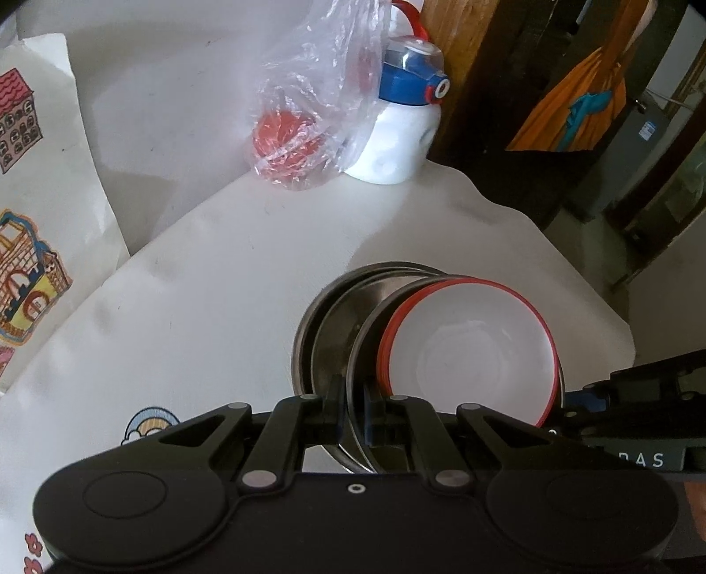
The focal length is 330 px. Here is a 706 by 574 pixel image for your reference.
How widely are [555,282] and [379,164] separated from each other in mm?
243

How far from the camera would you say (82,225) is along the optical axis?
18.8 cm

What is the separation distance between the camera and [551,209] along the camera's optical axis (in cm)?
124.0

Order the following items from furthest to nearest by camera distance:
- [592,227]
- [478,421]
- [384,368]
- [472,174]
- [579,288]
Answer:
[592,227] > [472,174] > [579,288] > [384,368] > [478,421]

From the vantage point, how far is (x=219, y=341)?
0.237 m

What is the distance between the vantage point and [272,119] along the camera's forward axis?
10.73 inches

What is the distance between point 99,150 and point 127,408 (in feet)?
0.636

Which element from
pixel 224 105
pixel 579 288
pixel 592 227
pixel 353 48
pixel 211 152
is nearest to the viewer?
pixel 353 48

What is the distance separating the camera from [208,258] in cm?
27.0

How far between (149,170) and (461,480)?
0.299 m

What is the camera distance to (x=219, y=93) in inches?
9.14

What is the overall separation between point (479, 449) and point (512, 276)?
293 mm

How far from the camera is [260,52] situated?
0.754ft

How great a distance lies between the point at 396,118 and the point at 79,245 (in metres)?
0.303

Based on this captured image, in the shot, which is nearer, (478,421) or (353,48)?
(478,421)

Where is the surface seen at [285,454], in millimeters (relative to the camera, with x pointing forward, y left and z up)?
(70, 16, -35)

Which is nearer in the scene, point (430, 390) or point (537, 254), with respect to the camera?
point (430, 390)

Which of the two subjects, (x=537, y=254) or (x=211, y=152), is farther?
(x=537, y=254)

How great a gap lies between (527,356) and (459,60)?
0.344 metres

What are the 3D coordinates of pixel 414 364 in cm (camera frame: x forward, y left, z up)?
(15.5, -2.8, -2.9)

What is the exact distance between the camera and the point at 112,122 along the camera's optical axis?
0.535 feet

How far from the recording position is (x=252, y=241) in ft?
0.941

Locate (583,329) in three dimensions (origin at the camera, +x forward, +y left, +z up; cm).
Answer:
(31.2, -26.1, -2.9)
